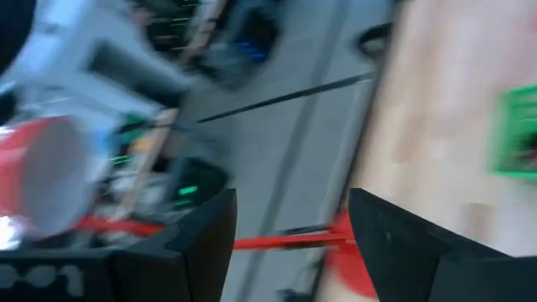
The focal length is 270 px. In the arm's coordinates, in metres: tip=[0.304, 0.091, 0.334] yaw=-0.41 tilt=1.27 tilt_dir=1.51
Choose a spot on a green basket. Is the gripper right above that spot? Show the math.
Green basket: pixel (517, 108)
Going straight down, the gripper lands: below the image
Gap right in the image ≈ 0.116 m
Gap up in the image ≈ 0.212 m
Image right, in the arm's axes = (cos(yaw), sin(yaw)) = (cos(-0.41), sin(-0.41)) = (0.917, -0.399)
Image up, in the arm's axes = (-sin(yaw), cos(yaw)) = (0.399, 0.917)
Move = gap right × image right + gap up × image up = 0.116 × (0.917, -0.399) + 0.212 × (0.399, 0.917) = (0.191, 0.148) m
New position = tip + move = (0.304, 0.091) + (0.191, 0.148) = (0.495, 0.239) m
Distance to move = √(0.191² + 0.148²) = 0.242 m
Lined up (within 0.02 m)? 0.242 ≥ 0.02, so no
